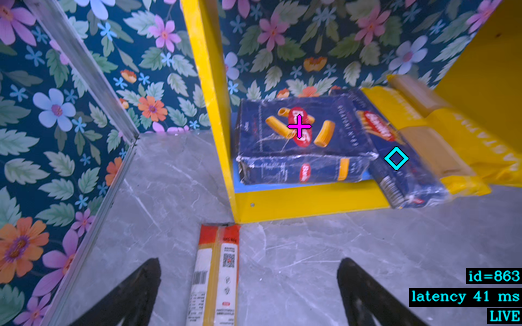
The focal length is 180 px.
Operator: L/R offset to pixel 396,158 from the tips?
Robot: Probably 22.4 centimetres right.
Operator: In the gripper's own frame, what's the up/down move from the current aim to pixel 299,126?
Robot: Move 0.7 centimetres up.
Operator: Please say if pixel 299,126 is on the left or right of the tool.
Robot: Right, as far as I can tell.
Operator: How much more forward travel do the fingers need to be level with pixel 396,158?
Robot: Around 18.6 centimetres forward.
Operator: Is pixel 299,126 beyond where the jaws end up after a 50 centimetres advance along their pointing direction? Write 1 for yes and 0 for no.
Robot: 0
